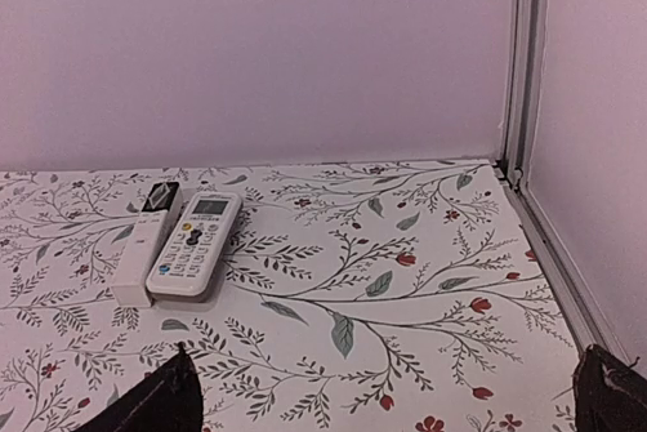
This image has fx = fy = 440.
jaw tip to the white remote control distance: 26.3 cm.
